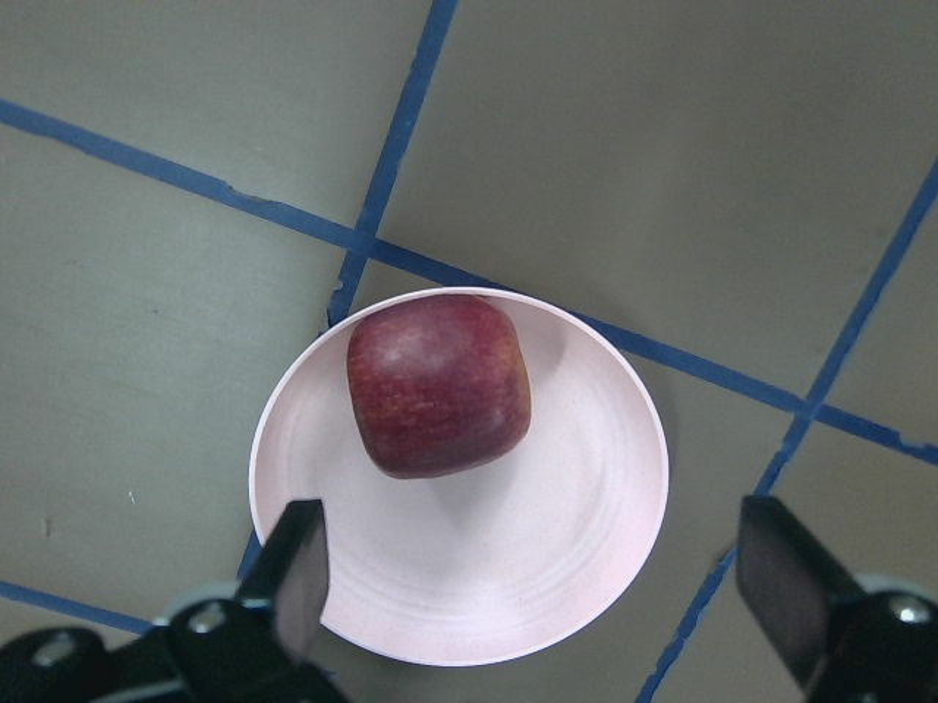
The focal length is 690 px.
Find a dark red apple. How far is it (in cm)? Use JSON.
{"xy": [434, 362], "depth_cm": 25.4}
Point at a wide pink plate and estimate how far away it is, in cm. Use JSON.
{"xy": [479, 564], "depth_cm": 36.0}
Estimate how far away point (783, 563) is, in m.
0.123
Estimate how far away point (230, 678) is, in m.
0.082
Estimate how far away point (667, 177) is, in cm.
31.3
